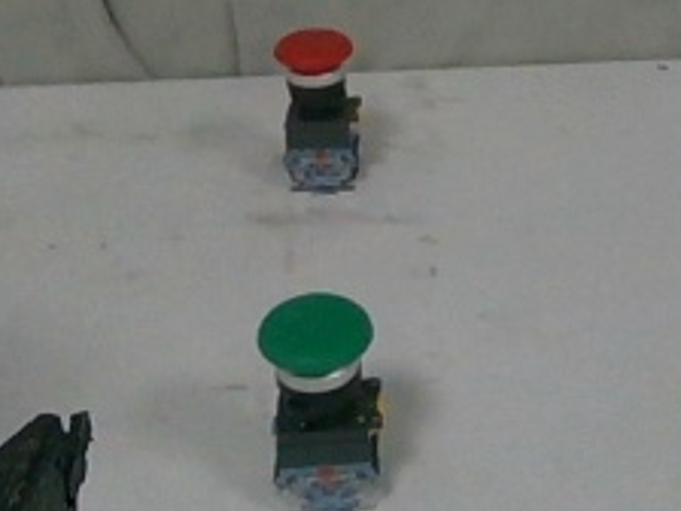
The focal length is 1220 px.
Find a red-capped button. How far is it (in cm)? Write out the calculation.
Location: (314, 50)
Edge pixels: (275, 51), (351, 51)
Size in the image = 351 - 275 = 76 px
Actual size ~ 3.6 cm
Distance from the camera = focal length * actual size / size in the image = 1220 * 3.6 / 76 = 57.8 cm
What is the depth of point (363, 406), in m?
0.41
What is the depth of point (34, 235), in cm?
58.3
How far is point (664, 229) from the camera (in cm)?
57.2
